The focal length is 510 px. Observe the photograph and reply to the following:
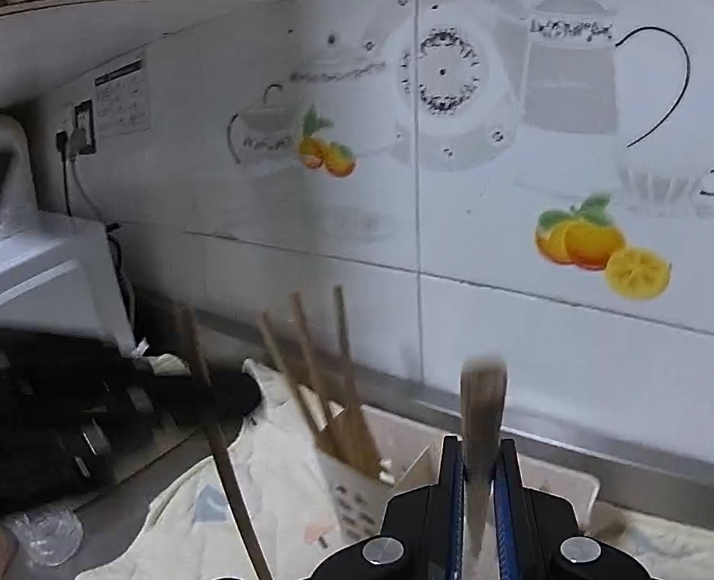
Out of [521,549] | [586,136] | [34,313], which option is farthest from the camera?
[34,313]

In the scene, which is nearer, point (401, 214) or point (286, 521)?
point (401, 214)

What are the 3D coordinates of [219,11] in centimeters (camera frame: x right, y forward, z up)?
(-14.6, 43.1, 26.8)

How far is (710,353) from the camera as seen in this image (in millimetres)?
284

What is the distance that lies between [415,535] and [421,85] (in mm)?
338

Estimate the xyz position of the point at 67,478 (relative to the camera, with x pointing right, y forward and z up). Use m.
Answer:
(-0.082, 0.116, -0.048)

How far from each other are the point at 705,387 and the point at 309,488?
14.77 inches

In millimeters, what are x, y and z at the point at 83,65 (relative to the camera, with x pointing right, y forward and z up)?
(-410, 606, 319)

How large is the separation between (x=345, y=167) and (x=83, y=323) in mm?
409

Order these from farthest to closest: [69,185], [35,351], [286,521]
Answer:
[69,185], [286,521], [35,351]

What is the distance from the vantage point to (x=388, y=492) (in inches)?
11.97

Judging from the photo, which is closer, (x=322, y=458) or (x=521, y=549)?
(x=521, y=549)

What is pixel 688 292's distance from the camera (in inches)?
11.11

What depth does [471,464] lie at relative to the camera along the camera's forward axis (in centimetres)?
11.7

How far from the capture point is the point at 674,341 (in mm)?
299

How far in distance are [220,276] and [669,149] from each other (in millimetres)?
500

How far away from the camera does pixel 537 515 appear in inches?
3.35

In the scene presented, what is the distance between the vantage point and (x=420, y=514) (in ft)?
0.287

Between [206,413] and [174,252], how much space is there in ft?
1.736

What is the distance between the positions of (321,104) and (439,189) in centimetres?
13.4

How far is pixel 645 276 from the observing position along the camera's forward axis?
300 millimetres

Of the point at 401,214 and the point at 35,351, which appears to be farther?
the point at 401,214

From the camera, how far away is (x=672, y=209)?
0.273 meters
